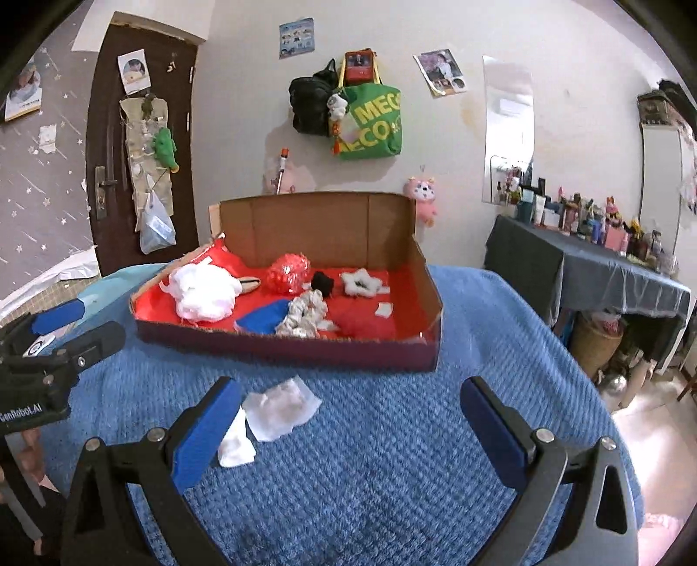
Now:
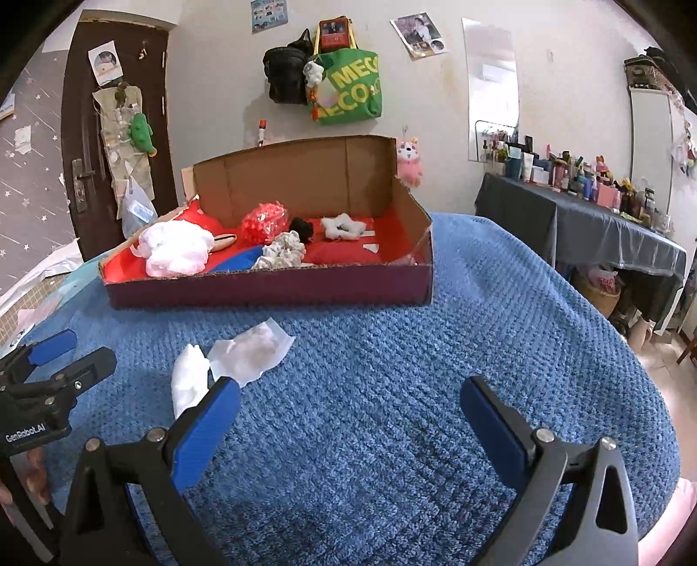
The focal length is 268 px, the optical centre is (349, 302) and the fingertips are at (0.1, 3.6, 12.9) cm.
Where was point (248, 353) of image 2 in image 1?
[279, 408]
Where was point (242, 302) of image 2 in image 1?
[270, 355]
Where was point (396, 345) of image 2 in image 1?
[403, 409]
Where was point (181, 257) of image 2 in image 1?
[211, 303]
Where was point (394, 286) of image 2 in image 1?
[405, 358]
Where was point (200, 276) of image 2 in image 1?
[235, 333]
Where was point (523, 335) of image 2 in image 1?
[511, 403]
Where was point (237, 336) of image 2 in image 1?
[268, 391]
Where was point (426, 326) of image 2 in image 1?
[429, 392]
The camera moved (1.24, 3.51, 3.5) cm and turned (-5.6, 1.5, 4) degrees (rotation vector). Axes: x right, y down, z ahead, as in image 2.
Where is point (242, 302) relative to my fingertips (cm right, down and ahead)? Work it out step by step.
Match in image 1: (270, 355)
Lens distortion: too large to triangulate
Depth by eye ≈ 21.9 cm
Right of the camera ≈ -9.3 cm
Down from the camera ≈ 0.0 cm
Offset = (right, down, depth) - fingertips = (-9.3, 0.0, 21.9) - (0.1, 3.6, 12.9) = (-9.4, -3.6, 9.0) cm
Is that point where the fingertips would close? no
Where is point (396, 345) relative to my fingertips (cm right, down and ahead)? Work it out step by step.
Match in image 1: (403, 409)
Lens distortion: too large to triangulate
Depth by eye ≈ 17.8 cm
Right of the camera ≈ 3.2 cm
Down from the camera ≈ 3.0 cm
Offset = (right, down, depth) - fingertips = (3.2, 3.0, 17.8) - (0.1, 3.6, 12.9) = (3.1, -0.6, 4.9) cm
Is that point where the fingertips would close? no
